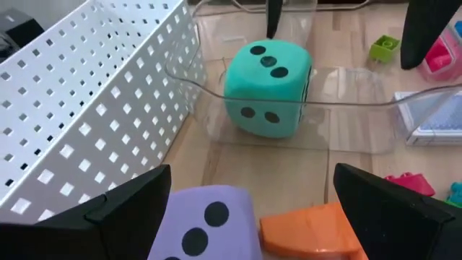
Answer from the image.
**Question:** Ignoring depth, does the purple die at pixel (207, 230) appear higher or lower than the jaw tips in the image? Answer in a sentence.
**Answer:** In the image, the purple die at pixel (207, 230) appears lower than the jaw tips.

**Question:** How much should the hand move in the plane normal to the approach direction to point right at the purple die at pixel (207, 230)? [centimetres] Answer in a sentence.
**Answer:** Move 2.7 centimeters to the left and 5.5 centimeters down.

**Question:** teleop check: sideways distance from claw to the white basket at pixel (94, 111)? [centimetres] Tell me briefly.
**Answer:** 11.8 centimeters to the left, roughly.

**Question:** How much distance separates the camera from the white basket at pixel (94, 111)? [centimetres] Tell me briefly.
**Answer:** Somewhere near 17.9 centimeters.

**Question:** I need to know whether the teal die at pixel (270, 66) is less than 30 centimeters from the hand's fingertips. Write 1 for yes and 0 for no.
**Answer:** 1

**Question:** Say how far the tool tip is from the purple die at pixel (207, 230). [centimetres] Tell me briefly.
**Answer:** Estimated at 6.5 centimeters.

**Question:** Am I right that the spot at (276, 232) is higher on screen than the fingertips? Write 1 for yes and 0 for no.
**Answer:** 0.

